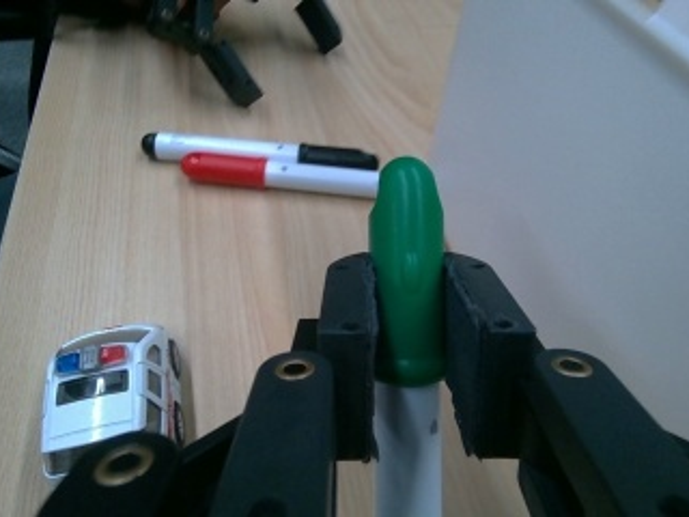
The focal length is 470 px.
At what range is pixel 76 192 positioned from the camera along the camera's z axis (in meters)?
0.256

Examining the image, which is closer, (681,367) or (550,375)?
(550,375)

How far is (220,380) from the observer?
0.649ft

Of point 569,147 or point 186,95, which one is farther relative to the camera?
point 186,95

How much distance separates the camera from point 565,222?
0.471ft

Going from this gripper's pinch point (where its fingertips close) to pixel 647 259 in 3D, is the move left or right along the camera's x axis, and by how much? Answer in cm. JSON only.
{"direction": "right", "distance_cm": 6.2}

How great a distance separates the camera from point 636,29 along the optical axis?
0.102m

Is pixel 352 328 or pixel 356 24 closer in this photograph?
pixel 352 328

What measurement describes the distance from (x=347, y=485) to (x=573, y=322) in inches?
4.00

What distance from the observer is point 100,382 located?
6.01 inches

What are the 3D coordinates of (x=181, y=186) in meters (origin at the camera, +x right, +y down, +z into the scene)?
(-0.090, -0.040, 0.266)

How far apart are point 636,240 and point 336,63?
0.298 meters

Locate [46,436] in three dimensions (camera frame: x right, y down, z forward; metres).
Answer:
(-0.089, 0.053, 0.144)

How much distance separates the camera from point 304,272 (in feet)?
0.773

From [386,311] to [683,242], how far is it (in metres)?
0.070

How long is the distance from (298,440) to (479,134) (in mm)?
163

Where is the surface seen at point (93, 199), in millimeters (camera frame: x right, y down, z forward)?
(-133, -31, 255)

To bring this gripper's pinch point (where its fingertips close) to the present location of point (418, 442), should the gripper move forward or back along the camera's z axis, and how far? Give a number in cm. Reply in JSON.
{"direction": "back", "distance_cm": 1.7}

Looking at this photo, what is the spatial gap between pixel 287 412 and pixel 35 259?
21.8 centimetres

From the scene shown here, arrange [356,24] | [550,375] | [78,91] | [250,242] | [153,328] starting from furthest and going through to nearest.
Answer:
[356,24] → [78,91] → [250,242] → [153,328] → [550,375]

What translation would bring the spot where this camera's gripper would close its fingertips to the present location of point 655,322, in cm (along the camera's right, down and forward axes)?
(6.5, 1.0, 0.4)

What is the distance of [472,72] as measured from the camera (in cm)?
18.4

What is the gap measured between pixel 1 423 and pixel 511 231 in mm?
206

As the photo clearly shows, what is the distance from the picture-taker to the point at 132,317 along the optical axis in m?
0.213

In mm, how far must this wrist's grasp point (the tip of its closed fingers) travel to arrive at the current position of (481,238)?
104

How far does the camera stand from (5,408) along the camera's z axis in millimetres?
184

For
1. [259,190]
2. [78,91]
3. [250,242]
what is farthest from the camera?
[78,91]
